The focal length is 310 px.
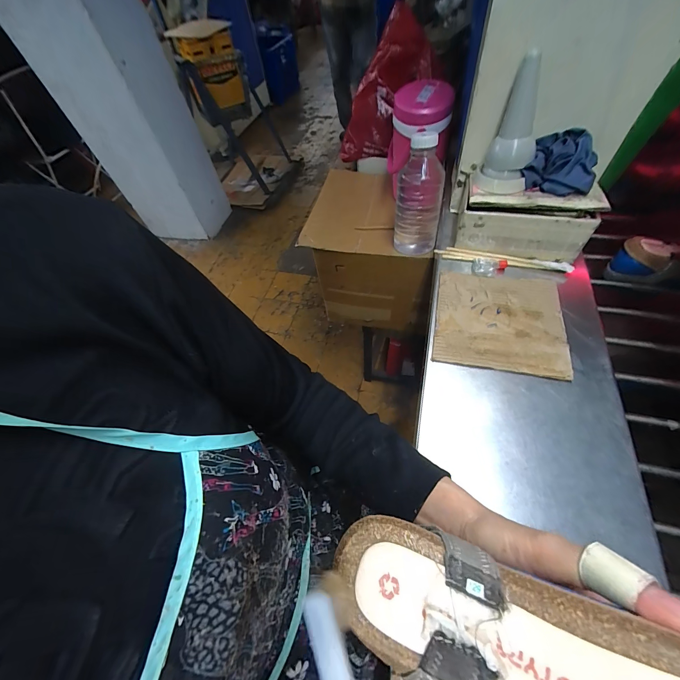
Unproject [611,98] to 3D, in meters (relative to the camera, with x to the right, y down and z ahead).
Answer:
(0.405, -0.360, 0.456)

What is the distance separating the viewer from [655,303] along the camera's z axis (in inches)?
20.32

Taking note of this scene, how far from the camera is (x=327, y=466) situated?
0.288 meters

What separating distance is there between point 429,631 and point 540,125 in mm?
620

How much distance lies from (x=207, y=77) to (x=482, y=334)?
207.8 cm

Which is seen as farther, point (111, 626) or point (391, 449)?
point (391, 449)

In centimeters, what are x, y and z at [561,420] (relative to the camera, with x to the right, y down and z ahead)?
(27.0, 9.8, 37.2)

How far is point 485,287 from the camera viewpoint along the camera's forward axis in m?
0.499

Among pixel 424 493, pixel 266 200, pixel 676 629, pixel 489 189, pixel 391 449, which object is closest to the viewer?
pixel 676 629

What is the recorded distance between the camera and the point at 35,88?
144.9 centimetres

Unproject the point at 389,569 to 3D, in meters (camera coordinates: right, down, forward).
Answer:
(0.026, 0.118, 0.158)

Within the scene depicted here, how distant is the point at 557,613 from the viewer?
130mm

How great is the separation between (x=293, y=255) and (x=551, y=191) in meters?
1.454

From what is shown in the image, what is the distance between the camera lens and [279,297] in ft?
5.367

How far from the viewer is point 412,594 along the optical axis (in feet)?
0.494

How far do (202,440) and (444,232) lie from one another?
661 mm

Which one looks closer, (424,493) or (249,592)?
(249,592)

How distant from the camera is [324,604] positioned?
135 millimetres

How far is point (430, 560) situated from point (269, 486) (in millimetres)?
105

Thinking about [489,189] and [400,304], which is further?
[400,304]

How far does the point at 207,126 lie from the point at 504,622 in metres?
2.825

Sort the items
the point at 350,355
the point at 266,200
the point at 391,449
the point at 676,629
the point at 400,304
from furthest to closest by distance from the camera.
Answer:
the point at 266,200 > the point at 350,355 > the point at 400,304 > the point at 391,449 > the point at 676,629

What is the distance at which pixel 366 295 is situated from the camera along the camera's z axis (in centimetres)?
82.8
